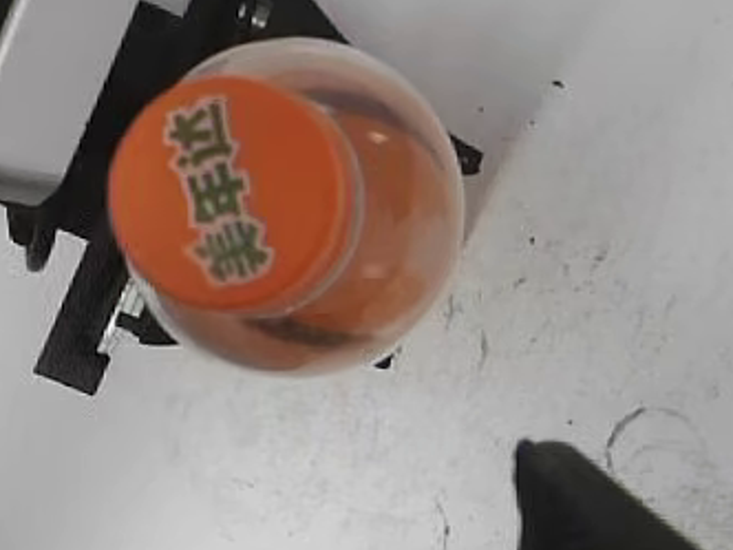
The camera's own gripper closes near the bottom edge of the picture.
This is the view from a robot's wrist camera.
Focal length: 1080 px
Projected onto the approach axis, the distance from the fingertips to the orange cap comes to 2.6 cm.
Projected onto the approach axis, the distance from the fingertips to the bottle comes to 2.6 cm.
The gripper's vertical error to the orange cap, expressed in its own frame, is 3.0 cm up.
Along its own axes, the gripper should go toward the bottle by 0.5 cm right and 3.1 cm up.
